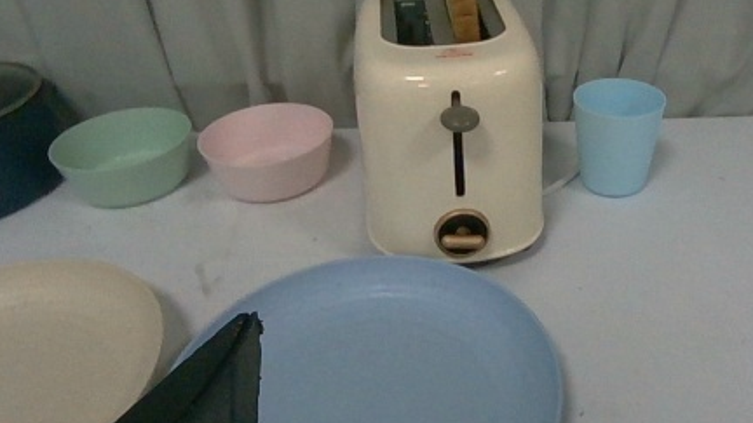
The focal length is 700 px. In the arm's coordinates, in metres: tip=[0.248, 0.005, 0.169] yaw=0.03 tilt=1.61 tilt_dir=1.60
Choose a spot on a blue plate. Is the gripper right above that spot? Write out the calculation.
Blue plate: at (412, 397)
Going straight down, the gripper lands: below the picture
Offset right in the picture: about -0.044 m
Offset up in the picture: about 0.218 m
Picture right, in the arm's axes = (cos(yaw), sin(yaw)) = (cos(0.03), sin(0.03)) = (1.000, 0.030)
Picture up, in the arm's axes = (-sin(yaw), cos(yaw)) = (-0.030, 1.000)
Move = offset right * picture right + offset up * picture up = -0.044 * (1.000, 0.030) + 0.218 * (-0.030, 1.000) = (-0.051, 0.217) m
Goal = tip + move = (0.248, 0.005) + (-0.051, 0.217) = (0.197, 0.222) m
Distance to move = sqrt((-0.051)^2 + 0.217^2) = 0.223 m
Lined up (within 0.02 m)? 0.223 >= 0.02, so no
